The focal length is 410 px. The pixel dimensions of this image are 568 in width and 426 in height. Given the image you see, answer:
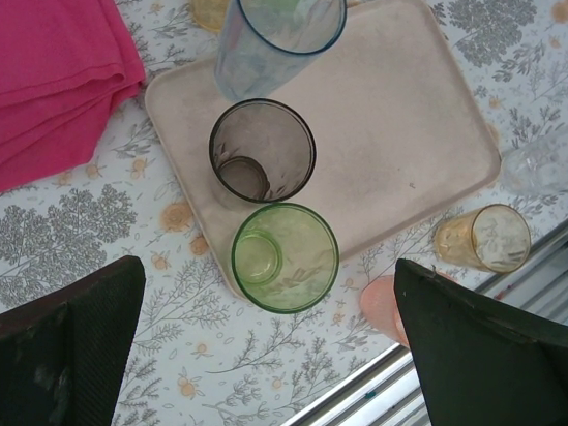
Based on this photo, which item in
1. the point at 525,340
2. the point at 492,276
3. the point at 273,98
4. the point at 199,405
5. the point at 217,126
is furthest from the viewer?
the point at 492,276

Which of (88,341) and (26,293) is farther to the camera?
(26,293)

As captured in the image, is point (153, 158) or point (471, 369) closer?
point (471, 369)

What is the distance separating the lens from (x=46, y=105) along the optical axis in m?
0.38

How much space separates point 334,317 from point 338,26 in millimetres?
301

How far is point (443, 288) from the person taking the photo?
4.35 inches

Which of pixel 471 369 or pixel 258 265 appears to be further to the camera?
pixel 258 265

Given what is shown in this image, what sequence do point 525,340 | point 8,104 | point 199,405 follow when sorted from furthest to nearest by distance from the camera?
1. point 199,405
2. point 8,104
3. point 525,340

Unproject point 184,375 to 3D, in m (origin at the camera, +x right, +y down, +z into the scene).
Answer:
(-0.102, 0.167, 0.408)

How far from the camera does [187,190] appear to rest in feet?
1.41

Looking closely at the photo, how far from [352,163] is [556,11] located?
1.319 ft

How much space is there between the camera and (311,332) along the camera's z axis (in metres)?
0.45

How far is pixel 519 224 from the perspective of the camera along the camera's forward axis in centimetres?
44.2

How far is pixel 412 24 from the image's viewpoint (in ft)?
1.73

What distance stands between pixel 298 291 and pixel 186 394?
17.2 cm

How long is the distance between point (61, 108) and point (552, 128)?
0.61 metres

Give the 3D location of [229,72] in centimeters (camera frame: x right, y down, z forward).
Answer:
(-4.9, -12.5, 36.0)

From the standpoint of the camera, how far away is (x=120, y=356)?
0.12 metres

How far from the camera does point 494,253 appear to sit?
18.06 inches

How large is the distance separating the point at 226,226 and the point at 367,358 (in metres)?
0.22

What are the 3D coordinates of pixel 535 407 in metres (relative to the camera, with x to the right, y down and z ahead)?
(0.044, 0.034, 0.072)

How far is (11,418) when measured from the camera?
0.07m

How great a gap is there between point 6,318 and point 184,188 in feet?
1.12
